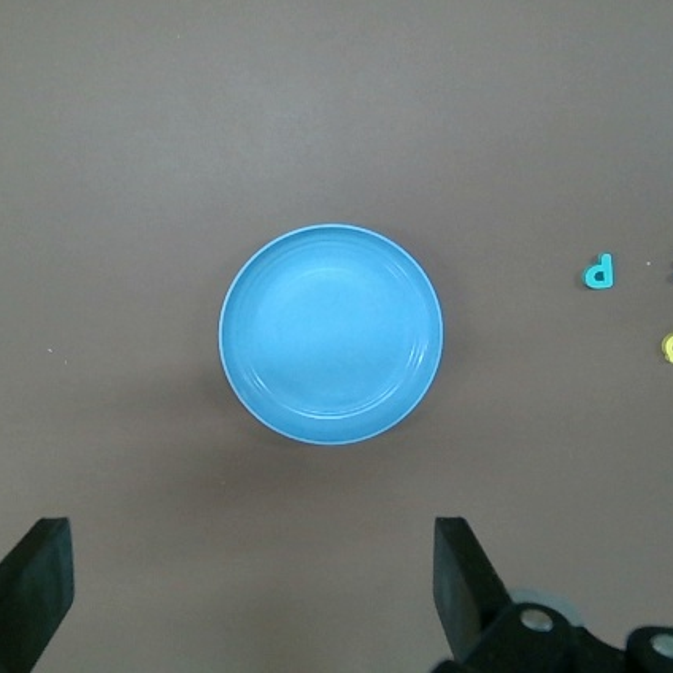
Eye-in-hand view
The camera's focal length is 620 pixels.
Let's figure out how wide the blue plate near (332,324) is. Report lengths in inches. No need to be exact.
About 8 in, judging by the image.
